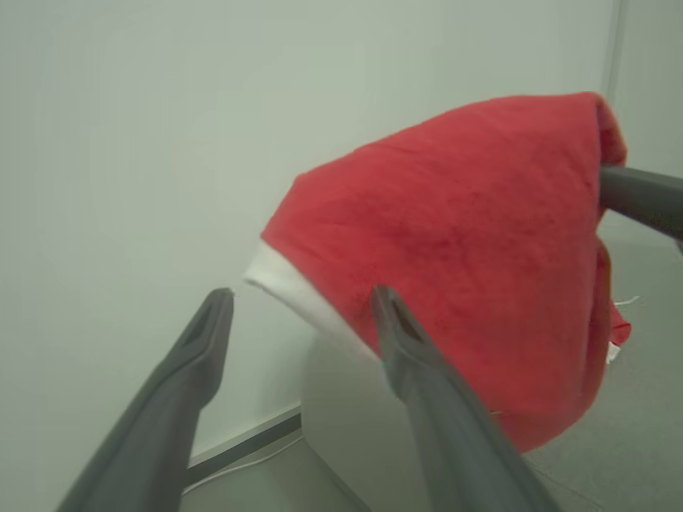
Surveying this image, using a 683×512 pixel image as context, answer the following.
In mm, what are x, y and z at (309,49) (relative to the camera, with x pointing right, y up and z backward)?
(-57, 369, -625)

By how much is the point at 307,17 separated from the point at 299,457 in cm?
90.0

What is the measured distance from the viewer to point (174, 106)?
512 mm

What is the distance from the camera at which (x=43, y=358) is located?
47.2 centimetres

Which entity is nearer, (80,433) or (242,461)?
(80,433)

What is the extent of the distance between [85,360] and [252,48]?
1.885ft

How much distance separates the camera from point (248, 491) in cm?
67.8

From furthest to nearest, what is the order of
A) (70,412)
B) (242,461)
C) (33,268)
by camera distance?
1. (242,461)
2. (70,412)
3. (33,268)

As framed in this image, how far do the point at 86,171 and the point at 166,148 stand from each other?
118mm

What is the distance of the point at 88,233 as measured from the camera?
478mm

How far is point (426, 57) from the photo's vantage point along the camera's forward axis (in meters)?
0.795

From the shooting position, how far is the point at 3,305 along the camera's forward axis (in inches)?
16.82

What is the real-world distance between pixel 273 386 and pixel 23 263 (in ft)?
1.757

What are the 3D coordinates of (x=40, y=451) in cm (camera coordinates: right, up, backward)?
(-49.0, -32.1, -49.5)

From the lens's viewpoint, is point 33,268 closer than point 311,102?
Yes

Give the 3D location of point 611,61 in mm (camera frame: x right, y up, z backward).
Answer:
(954, 688, -1287)

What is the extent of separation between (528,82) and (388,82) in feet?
1.839

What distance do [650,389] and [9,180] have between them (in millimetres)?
853

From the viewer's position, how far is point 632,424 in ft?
1.260

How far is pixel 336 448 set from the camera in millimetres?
568

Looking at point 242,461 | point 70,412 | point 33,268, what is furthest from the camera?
point 242,461

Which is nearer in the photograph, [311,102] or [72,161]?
[72,161]

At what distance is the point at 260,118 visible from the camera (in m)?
0.602
